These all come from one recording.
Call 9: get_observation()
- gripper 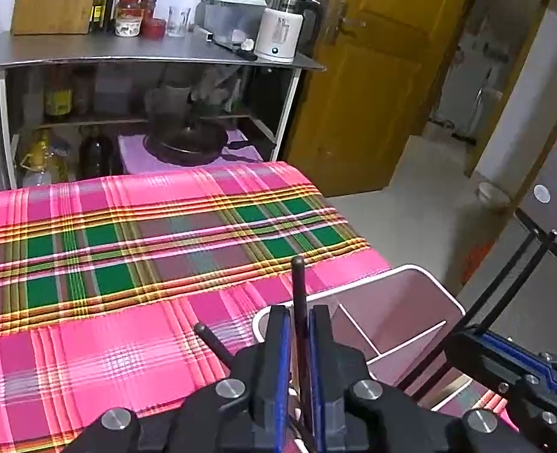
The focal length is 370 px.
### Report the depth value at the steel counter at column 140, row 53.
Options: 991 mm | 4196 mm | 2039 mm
991 mm

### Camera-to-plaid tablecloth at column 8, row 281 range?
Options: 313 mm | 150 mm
313 mm

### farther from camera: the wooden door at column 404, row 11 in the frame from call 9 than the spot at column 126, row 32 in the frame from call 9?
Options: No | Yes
Yes

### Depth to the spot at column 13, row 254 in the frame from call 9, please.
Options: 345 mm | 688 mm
345 mm

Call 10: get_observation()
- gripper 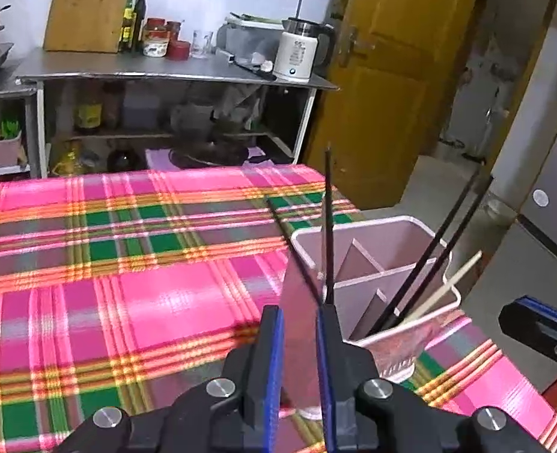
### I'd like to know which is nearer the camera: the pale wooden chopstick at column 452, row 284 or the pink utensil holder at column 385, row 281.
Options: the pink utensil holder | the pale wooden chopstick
the pale wooden chopstick

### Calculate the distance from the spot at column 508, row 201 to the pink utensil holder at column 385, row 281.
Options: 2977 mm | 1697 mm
2977 mm

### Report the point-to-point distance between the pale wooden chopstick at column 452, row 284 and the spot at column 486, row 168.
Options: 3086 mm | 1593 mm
3086 mm

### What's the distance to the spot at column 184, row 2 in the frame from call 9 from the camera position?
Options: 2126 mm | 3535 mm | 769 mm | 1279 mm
1279 mm

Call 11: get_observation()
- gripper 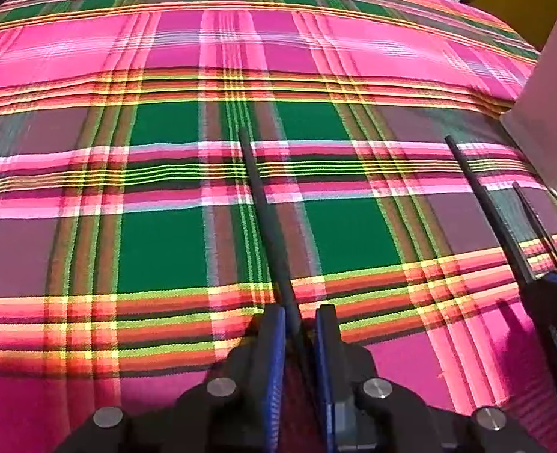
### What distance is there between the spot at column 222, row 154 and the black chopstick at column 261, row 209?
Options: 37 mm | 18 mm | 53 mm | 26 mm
37 mm

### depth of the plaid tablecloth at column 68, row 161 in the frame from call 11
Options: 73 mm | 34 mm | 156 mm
156 mm

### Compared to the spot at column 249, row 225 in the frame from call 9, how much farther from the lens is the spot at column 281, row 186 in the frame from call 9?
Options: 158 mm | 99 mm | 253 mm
99 mm

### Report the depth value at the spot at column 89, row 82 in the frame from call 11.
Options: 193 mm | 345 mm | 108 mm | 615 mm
193 mm

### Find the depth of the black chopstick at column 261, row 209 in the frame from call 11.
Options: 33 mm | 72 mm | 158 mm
158 mm

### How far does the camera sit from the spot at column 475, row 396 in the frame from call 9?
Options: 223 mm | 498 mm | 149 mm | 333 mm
333 mm

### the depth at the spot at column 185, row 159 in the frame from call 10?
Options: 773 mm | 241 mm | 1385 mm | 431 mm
1385 mm

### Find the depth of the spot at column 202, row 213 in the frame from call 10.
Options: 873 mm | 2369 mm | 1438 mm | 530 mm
530 mm

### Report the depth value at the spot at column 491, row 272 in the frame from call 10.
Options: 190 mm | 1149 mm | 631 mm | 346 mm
1149 mm

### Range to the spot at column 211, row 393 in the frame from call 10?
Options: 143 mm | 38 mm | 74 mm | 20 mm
74 mm

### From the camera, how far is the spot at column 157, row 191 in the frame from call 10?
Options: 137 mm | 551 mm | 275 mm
551 mm

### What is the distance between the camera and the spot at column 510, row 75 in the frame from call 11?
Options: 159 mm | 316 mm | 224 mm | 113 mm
316 mm

